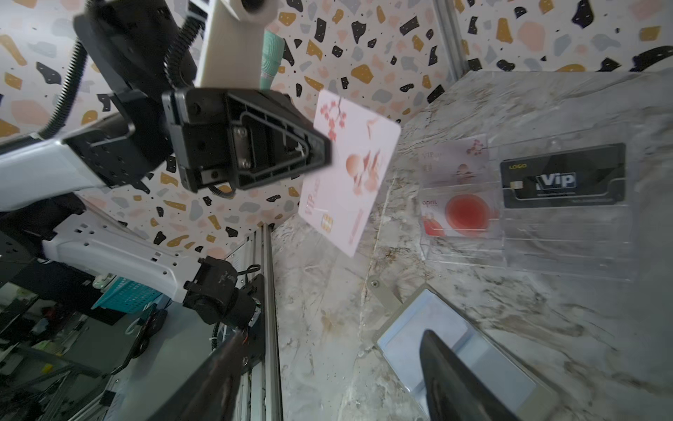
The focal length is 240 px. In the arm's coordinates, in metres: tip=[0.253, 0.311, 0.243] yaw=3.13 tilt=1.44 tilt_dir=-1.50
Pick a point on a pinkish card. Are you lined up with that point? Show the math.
Pinkish card: pixel (358, 171)
Where the gripper would land, going straight down: below the image
Offset right in the image ≈ 0.030 m
Offset up in the image ≈ 0.074 m
Image right, in the arm's axes = (cos(yaw), sin(yaw)) = (cos(3.13), sin(3.13)) = (-1.000, 0.012)
Image up, in the arm's axes = (-sin(yaw), cos(yaw)) = (-0.012, -1.000)
Move = offset right × image right + offset up × image up = 0.030 × (-1.000, 0.012) + 0.074 × (-0.012, -1.000) = (-0.031, -0.074) m
New position = tip + move = (0.253, 0.311) + (-0.031, -0.074) = (0.222, 0.237) m
Distance to move = √((-0.031)² + (-0.074)²) = 0.080 m
Lined up (within 0.02 m)? 0.080 ≥ 0.02, so no
